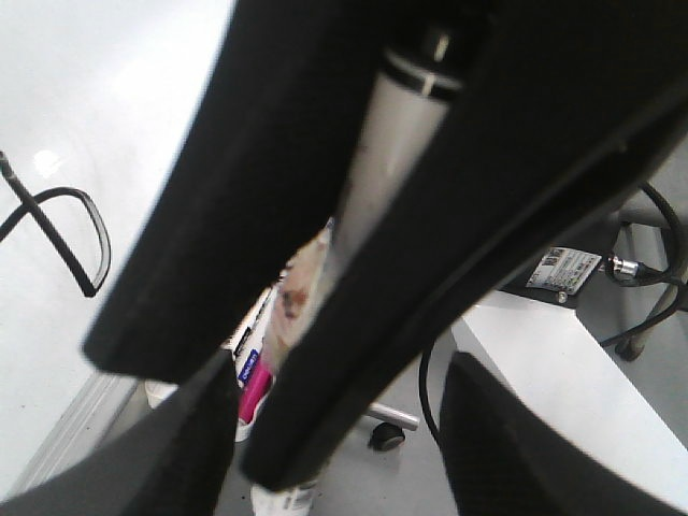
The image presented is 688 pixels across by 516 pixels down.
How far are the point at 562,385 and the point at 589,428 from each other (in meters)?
0.033

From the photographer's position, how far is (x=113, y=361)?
63mm

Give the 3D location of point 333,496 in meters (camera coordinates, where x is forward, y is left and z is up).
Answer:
(1.065, 0.022, -0.518)

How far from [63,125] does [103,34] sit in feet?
0.199

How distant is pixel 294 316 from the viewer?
9.7 centimetres

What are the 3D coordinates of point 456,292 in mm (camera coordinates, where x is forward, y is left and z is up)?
(61, -13, -6)

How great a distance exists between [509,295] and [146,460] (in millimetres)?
382

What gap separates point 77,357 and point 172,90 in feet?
0.522

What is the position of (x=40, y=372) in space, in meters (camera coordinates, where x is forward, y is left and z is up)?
(0.222, 0.126, -0.056)

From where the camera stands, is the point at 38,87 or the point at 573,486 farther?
the point at 38,87

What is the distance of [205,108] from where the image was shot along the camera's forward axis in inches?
2.56

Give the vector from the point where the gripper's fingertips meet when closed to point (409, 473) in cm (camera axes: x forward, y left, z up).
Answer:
(96.9, -13.1, -44.9)

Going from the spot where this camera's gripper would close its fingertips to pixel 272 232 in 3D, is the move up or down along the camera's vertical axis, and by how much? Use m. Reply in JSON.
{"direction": "up", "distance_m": 0.034}

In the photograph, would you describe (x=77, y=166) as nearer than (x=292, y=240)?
No

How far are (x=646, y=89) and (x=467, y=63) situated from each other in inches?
0.76

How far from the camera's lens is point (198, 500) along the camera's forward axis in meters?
0.081

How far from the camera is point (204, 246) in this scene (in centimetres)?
6.2

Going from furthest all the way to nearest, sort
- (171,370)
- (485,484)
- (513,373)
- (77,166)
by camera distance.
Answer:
(513,373) > (77,166) > (485,484) > (171,370)

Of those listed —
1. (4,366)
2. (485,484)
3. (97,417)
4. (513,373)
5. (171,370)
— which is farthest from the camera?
(513,373)

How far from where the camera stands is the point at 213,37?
0.350 metres

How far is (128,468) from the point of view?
6.9 centimetres

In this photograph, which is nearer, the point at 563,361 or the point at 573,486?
the point at 573,486

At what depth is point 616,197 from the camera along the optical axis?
69 mm

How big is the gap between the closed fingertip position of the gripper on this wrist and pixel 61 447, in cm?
16.5

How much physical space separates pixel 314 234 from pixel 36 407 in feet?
0.655

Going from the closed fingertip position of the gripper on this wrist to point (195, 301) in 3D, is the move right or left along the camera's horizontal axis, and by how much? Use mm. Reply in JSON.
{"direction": "left", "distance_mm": 18}

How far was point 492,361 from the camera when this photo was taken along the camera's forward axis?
0.403 m
